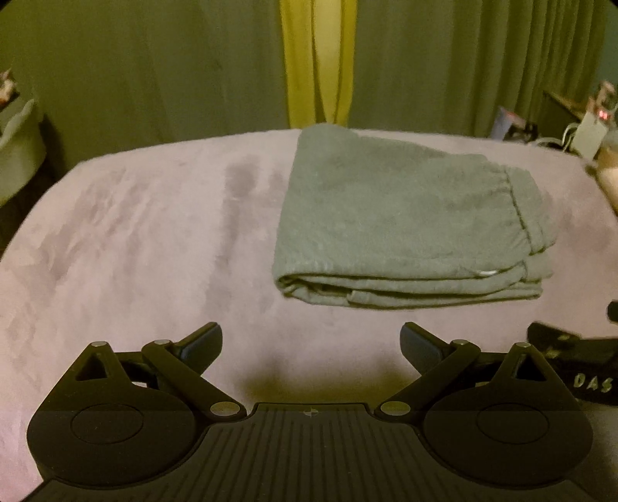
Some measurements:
1. Please report the distance between the lens and the surface at [415, 74].
approx. 38.0 inches
2. Please tell me the depth of the surface at [148, 450] as seen from the camera.
approx. 1.7 inches
3. i need the depth for the surface at [515, 221]
approx. 11.5 inches
